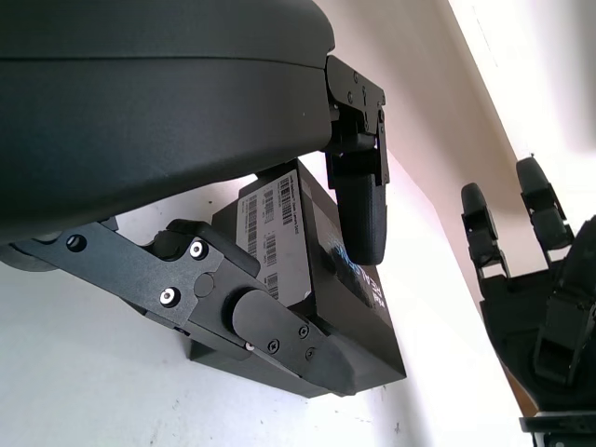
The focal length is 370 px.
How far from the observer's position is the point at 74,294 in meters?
0.143

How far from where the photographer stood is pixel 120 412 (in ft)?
0.447

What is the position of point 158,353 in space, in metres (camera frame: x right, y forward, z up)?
(-0.061, 0.161, -0.059)

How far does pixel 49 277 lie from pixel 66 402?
46 millimetres

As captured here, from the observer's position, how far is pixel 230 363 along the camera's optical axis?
17.8 centimetres

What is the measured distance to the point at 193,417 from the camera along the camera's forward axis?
6.25 inches

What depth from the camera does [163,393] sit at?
0.503 feet

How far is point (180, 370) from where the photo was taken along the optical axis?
0.165 metres

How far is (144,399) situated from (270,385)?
7.8 centimetres

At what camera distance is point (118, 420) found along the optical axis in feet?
0.440

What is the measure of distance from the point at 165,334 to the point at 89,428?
0.156 feet

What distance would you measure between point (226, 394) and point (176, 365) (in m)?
0.032

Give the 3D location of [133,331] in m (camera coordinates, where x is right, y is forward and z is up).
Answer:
(-0.070, 0.156, -0.048)

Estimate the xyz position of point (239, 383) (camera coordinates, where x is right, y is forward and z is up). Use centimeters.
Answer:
(-3.0, 19.0, -8.5)

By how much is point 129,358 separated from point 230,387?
0.056 meters

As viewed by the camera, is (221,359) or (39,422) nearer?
(39,422)

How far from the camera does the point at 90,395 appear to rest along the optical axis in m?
0.131

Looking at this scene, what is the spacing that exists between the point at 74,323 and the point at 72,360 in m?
0.014

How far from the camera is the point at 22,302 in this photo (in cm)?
12.7
